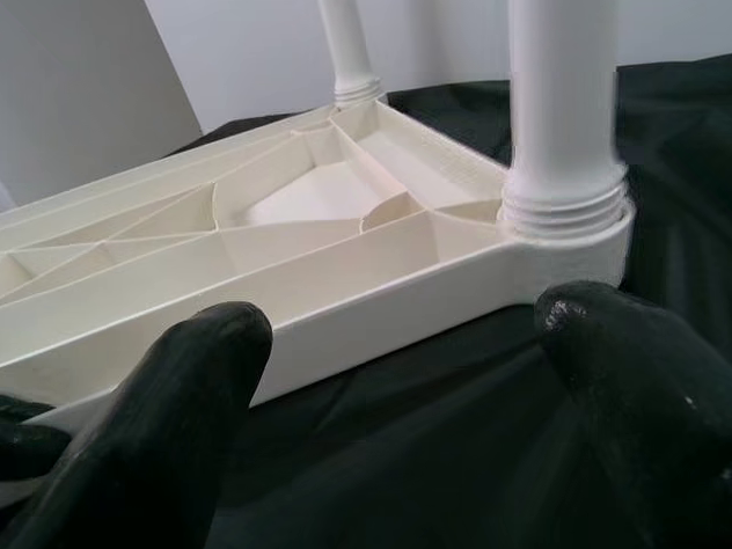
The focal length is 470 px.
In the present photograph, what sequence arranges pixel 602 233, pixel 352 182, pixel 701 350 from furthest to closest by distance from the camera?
pixel 352 182 → pixel 602 233 → pixel 701 350

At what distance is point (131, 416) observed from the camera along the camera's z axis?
2.39 inches

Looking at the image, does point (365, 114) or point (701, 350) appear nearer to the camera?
point (701, 350)

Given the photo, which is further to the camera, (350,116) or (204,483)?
(350,116)

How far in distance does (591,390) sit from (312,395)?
0.504 feet

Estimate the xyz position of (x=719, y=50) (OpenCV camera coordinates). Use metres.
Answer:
(0.287, -0.182, 0.374)

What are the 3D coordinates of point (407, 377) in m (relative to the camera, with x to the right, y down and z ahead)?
(0.019, 0.046, 0.211)

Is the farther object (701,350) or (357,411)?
(357,411)

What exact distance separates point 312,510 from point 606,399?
132 mm

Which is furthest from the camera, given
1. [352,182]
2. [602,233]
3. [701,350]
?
[352,182]

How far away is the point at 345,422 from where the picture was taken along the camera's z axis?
0.200m

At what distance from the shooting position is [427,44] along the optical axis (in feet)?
1.669

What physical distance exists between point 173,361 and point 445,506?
0.130 m

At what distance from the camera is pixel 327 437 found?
0.641 ft

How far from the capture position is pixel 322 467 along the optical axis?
0.185m

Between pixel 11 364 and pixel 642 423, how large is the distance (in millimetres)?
227

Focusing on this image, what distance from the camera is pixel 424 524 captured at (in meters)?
0.161

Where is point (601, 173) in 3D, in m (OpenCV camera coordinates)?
(0.094, -0.040, 0.184)

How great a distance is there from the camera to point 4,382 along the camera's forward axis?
0.195 m

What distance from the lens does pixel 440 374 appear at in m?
0.208

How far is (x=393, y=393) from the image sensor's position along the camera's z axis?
20.6 centimetres

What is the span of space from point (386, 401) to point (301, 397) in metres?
0.039
